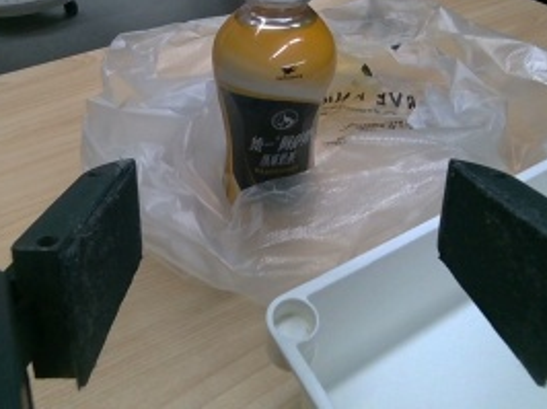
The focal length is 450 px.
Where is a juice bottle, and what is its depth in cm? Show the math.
Position in the image: (274, 50)
Edges: (214, 74), (336, 61)
Size in the image = sqrt((336 - 214)^2 + (74 - 61)^2) = 123 px
Real size ≈ 5.7 cm
Distance = focal length * real size / size in the image = 450 * 5.7 / 123 = 20.9 cm
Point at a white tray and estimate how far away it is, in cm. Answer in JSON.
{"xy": [385, 340], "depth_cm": 22.6}
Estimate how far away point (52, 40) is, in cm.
166.1
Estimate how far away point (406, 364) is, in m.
0.226
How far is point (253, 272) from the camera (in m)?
0.172
